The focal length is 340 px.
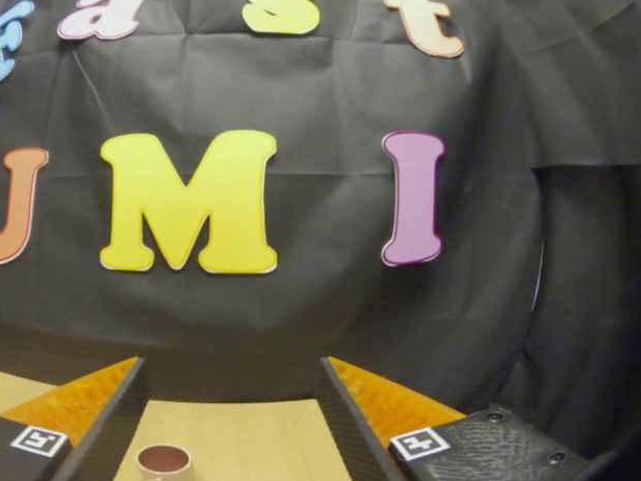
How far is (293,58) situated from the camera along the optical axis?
668mm

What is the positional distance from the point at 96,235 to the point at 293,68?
1.919ft

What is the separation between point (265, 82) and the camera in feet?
2.141

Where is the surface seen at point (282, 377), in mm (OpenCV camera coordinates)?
(-64, 321, 661)

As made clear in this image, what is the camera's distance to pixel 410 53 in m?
0.713

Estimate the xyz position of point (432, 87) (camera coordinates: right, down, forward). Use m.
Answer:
(0.289, -0.395, 0.713)

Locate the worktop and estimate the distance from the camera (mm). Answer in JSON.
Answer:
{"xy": [273, 473], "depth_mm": 408}

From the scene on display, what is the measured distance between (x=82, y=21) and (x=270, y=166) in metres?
0.714

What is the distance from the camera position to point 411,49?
28.06 inches

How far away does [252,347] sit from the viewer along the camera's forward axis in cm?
63.1

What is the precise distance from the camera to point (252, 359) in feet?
2.089

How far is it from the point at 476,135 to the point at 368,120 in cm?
27.6

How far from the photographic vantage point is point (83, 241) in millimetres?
563

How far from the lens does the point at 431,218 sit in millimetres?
689

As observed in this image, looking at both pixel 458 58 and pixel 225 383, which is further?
pixel 458 58

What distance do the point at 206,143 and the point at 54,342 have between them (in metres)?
0.585

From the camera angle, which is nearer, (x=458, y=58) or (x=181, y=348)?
(x=181, y=348)
